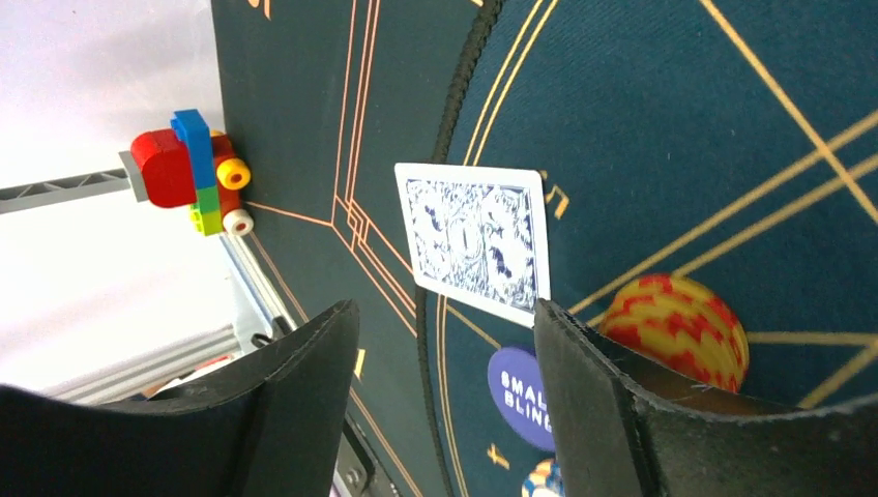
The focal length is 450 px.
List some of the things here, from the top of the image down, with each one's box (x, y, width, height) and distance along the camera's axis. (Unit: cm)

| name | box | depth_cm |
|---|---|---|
| colorful toy block train | [130, 110, 124, 126] | 39.3 |
| white playing card | [396, 164, 155, 163] | 19.0 |
| red yellow poker chip | [599, 274, 151, 118] | 11.5 |

